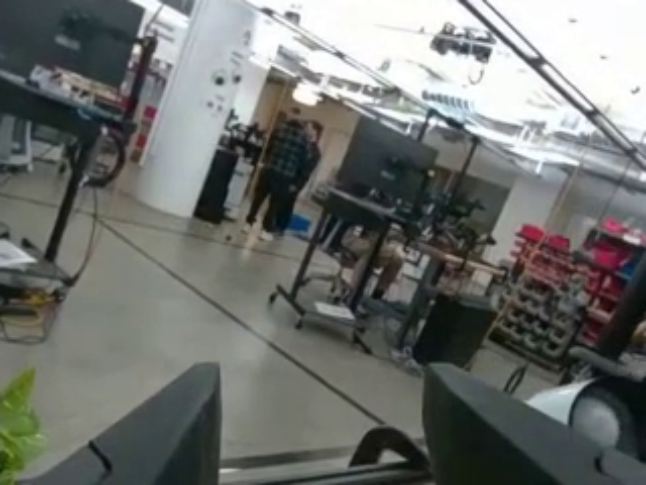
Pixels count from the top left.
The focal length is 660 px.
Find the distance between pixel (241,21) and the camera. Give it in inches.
Approximately 189 inches.
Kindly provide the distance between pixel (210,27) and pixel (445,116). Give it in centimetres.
Estimated: 185 centimetres.
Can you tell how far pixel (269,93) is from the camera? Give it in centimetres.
Looks like 531 centimetres.
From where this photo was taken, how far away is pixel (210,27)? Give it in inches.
Maybe 189 inches.
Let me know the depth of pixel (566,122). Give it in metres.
I'd say 4.96 metres.
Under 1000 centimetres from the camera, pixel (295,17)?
Yes
